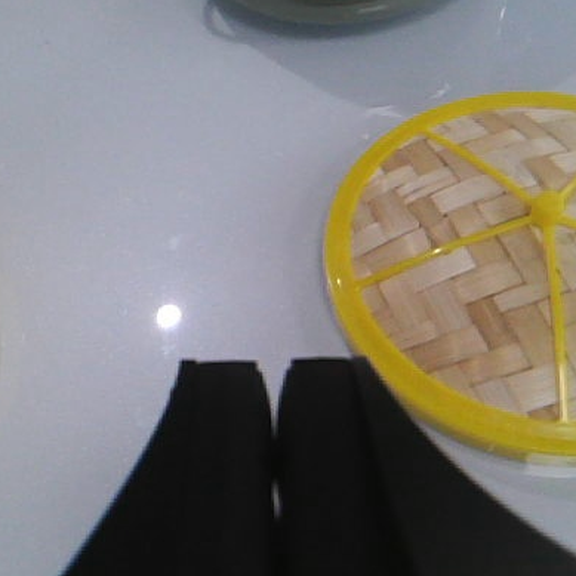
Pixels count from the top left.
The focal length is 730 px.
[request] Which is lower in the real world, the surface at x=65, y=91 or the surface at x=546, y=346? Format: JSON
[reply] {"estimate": "surface at x=65, y=91"}
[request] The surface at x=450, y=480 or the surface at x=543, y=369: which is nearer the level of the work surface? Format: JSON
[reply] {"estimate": "surface at x=543, y=369"}
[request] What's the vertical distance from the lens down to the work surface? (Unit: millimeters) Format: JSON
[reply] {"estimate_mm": 347}
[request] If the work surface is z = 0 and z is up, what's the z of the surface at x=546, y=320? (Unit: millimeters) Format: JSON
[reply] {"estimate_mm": 33}
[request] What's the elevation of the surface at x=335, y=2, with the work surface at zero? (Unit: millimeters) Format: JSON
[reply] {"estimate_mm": 41}
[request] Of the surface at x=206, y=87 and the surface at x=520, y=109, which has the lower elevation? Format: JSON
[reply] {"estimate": "surface at x=206, y=87"}
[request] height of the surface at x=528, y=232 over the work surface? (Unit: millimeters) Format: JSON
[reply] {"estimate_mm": 39}
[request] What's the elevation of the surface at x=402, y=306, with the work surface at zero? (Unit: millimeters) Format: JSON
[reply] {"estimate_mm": 26}
